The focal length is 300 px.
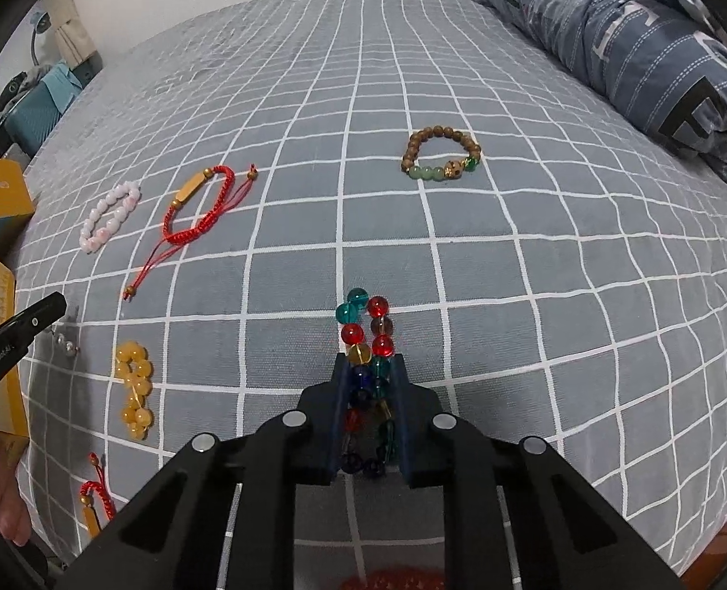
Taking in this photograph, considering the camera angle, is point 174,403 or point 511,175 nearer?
point 174,403

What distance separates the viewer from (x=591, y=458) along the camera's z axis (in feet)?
0.32

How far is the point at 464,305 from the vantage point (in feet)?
0.45

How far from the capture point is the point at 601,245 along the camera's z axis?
0.14 meters

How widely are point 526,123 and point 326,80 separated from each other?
217mm

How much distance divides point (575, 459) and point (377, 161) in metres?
0.21

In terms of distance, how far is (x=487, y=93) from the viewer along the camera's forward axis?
0.779 feet

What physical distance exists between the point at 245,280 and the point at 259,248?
20mm

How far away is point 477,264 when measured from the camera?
0.14 meters

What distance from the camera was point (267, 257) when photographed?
15.3 centimetres

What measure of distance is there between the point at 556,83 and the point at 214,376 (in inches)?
20.72

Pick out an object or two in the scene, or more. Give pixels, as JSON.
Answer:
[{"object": "multicoloured bead bracelet", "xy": [367, 334]}]

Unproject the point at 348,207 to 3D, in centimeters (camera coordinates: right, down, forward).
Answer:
(-0.9, -5.0, 16.5)

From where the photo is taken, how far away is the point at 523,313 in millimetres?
132

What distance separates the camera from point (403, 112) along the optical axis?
8.52 inches

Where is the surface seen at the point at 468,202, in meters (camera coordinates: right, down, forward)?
(0.062, -0.055, 0.162)

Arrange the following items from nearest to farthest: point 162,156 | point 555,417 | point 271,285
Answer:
1. point 555,417
2. point 271,285
3. point 162,156
